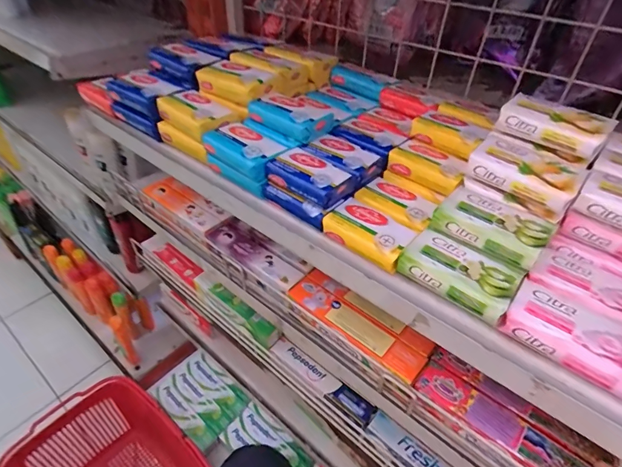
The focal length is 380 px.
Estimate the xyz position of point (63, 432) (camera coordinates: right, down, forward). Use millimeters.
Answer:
(-538, 432, 816)

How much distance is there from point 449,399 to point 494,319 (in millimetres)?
118

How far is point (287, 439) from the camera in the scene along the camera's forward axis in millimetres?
862

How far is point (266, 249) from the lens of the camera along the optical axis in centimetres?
48.5

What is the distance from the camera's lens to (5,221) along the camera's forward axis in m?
1.235

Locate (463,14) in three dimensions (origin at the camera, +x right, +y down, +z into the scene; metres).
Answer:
(0.206, -0.297, 0.508)

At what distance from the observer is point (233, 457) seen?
62.1 centimetres

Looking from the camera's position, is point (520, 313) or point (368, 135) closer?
point (520, 313)

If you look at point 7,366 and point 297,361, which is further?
point 7,366

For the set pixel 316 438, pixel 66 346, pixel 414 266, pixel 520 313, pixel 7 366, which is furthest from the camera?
pixel 66 346

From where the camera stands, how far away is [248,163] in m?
0.361

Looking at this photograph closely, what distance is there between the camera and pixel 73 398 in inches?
32.93

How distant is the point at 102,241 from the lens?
882 millimetres

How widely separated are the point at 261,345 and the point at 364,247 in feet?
1.032

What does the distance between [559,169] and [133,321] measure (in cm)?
105.4

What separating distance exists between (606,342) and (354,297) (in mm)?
233

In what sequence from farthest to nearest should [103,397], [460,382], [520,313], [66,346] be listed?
1. [66,346]
2. [103,397]
3. [460,382]
4. [520,313]

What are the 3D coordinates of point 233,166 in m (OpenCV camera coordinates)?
(-0.079, -0.068, 0.381)

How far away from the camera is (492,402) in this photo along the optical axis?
0.342 meters

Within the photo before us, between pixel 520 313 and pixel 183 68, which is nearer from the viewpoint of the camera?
pixel 520 313

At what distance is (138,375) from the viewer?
38.89 inches

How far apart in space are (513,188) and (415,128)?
0.135 metres

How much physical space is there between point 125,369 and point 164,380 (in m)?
0.139
